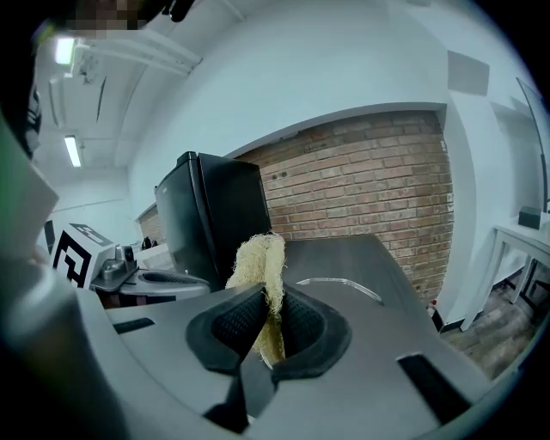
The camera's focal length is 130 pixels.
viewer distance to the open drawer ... Not in this picture
more remote of the point at <270, 161> and the point at <367, 224> ... The point at <270, 161>
loofah in view ... Yes
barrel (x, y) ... Barrel not found
